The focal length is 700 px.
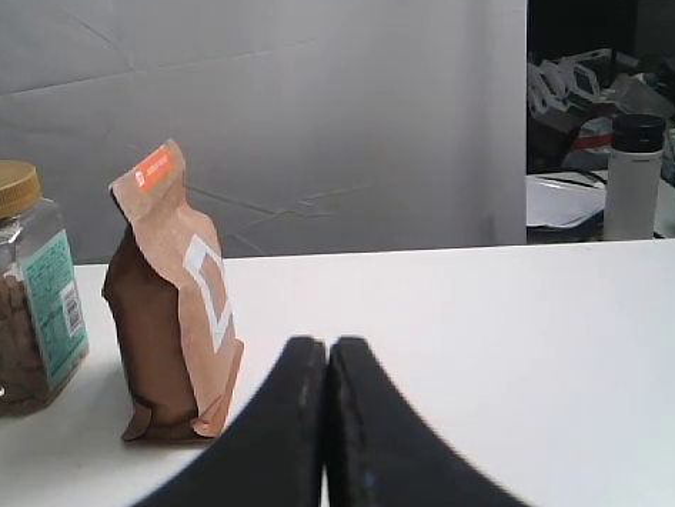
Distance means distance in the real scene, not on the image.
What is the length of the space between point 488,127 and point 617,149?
0.231 metres

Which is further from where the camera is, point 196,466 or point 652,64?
point 652,64

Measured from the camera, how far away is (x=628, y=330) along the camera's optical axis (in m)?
0.572

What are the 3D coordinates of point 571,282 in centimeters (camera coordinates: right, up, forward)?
(21.4, -2.6, 65.4)

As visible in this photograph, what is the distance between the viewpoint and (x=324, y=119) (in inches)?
36.80

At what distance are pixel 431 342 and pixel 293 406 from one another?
487mm

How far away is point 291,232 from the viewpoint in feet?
3.269

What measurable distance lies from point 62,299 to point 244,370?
0.148 metres

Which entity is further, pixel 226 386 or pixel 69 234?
pixel 69 234

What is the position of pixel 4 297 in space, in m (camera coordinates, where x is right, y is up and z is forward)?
(-0.227, -0.030, 0.479)

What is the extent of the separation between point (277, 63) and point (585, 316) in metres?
0.515

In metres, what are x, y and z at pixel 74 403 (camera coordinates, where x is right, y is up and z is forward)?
(-0.191, -0.109, 0.514)

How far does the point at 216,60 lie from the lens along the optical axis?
90.2cm

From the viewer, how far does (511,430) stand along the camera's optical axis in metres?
0.465

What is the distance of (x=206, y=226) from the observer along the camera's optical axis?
0.533 meters

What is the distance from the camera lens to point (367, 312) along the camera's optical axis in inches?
24.28

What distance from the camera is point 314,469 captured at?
0.262 ft

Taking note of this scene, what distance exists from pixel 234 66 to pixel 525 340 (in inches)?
21.31

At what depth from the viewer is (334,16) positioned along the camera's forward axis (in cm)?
88.2

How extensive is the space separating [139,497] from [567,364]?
1.029ft

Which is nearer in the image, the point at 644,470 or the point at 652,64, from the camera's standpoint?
the point at 644,470

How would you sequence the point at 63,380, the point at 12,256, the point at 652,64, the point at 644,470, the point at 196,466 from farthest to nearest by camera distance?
the point at 652,64, the point at 63,380, the point at 12,256, the point at 644,470, the point at 196,466

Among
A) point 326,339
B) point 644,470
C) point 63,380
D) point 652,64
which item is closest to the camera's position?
point 644,470
